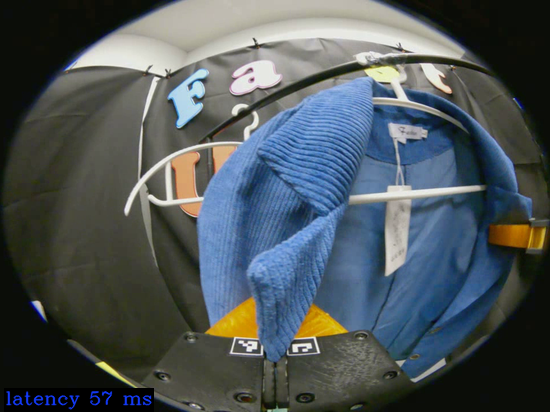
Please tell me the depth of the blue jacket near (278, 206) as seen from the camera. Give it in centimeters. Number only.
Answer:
9.7
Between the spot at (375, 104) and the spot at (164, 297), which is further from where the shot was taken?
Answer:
spot at (164, 297)
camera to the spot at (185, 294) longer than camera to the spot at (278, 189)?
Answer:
yes
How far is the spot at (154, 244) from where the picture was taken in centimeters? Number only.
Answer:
70.2
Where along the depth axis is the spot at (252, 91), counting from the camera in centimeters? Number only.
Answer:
56.9
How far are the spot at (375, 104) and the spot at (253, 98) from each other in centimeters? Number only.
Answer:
60.5
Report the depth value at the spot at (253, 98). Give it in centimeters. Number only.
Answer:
57.3
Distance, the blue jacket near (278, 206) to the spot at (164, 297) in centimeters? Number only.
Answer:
87.5
